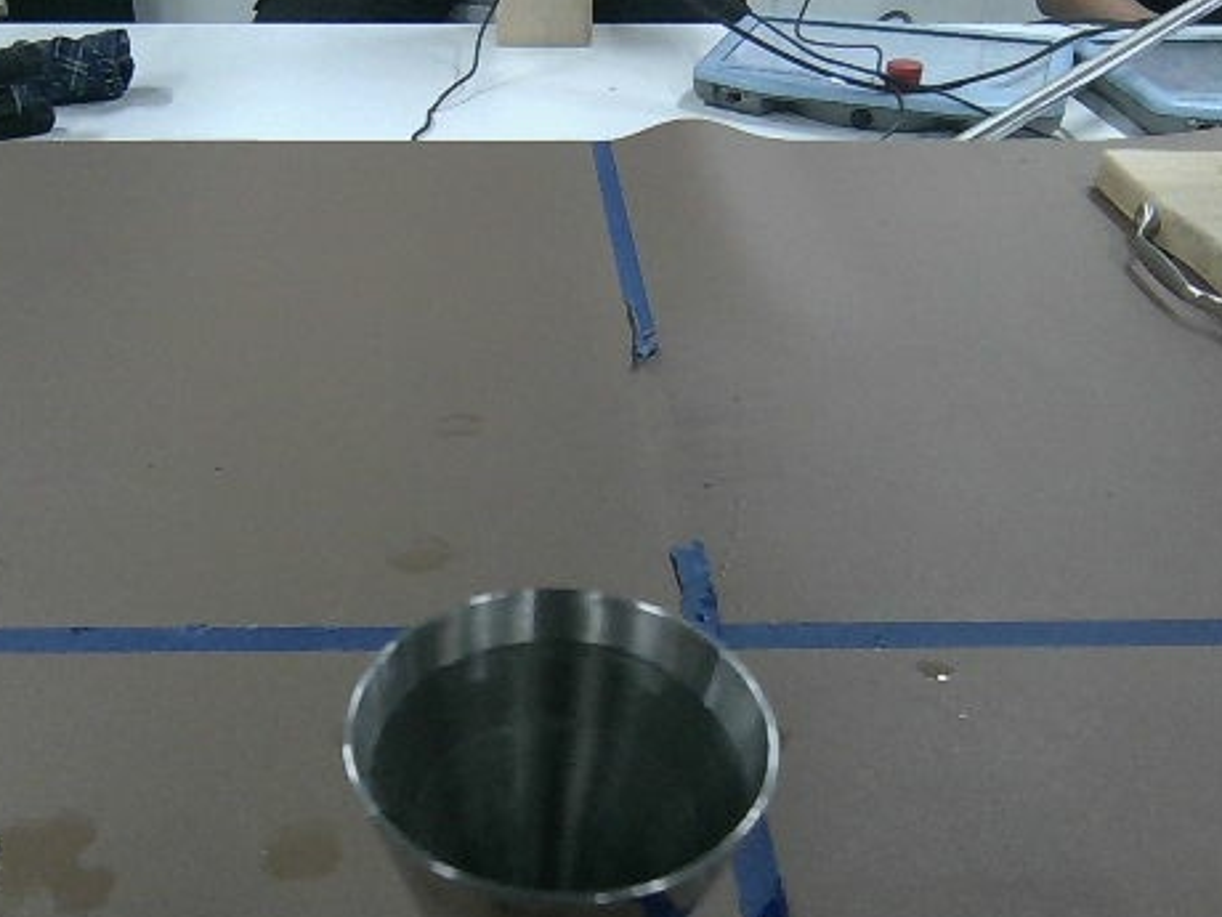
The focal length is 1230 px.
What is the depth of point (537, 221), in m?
0.562
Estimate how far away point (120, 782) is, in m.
0.283
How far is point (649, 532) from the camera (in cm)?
36.4
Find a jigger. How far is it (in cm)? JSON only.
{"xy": [561, 756], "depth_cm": 15.7}
